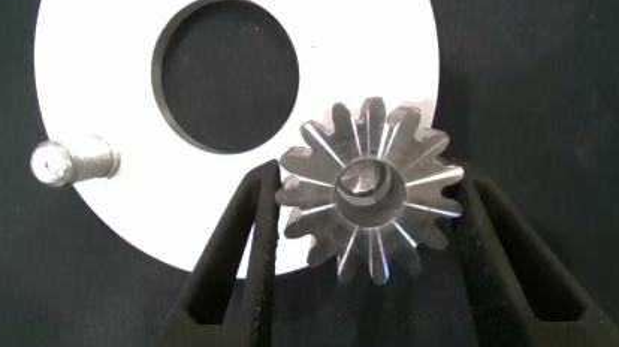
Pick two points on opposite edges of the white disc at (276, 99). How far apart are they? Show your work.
Physical size: about 13.5 cm
Edges: (39, 99), (435, 99)
Size in pixels = 435 - 39 = 396 px
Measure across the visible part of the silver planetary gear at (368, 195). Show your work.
Physical size: about 3.7 cm
Edges: (366, 265), (373, 99)
Size in pixels = sqrt((373 - 366)^2 + (265 - 99)^2) = 166 px
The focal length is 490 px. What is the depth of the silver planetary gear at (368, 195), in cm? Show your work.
Distance from the camera = focal length * physical size / size in pixels = 490 * 3.7 / 166 = 10.9 cm
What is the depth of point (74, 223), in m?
0.186
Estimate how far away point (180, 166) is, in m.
0.166
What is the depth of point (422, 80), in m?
0.151
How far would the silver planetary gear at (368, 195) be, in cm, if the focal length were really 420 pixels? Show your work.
Distance from the camera = focal length * physical size / size in pixels = 420 * 3.7 / 166 = 9.4 cm
